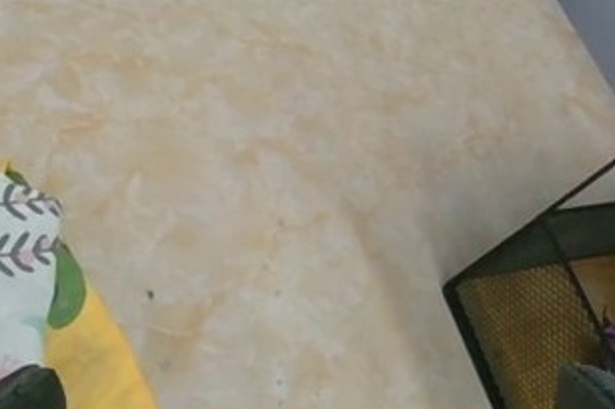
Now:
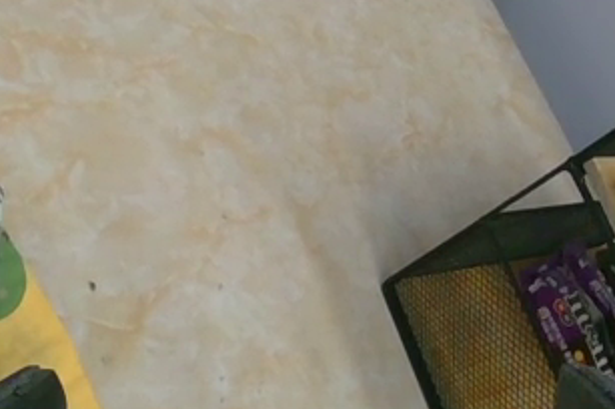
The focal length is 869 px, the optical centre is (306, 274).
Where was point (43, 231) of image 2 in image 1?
[102, 243]
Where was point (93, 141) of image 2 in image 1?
[150, 155]
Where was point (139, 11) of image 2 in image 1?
[194, 27]
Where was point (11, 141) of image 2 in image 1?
[71, 158]
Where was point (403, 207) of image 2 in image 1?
[465, 209]
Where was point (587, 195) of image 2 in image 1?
out of view
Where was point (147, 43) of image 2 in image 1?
[202, 58]
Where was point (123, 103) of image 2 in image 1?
[179, 117]
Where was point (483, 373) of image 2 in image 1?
[550, 374]
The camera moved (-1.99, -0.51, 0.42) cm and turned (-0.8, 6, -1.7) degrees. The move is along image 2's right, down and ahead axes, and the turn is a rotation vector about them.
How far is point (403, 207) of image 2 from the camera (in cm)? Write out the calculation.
Match in image 1: (465, 209)
Lens distortion: small
Corrected for the turn = (465, 209) rotated by (0.8, -6, 1.7) degrees = (375, 201)
Parallax in x = 375 - 403 = -28 px
Pixels from centre = 375 - 306 = 69 px
Depth = (focal length · move right - pixels from centre · move ahead) / parallax = (869 · (-1.99) - 69 · 0.42) / (-28) = (-1729.31 - 28.98) / (-28) = -1758.29 / (-28) = 62.8 cm
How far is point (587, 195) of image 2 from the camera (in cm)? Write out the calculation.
Match in image 1: out of view, so can't triangulate
Depth ≈ 45.8 cm
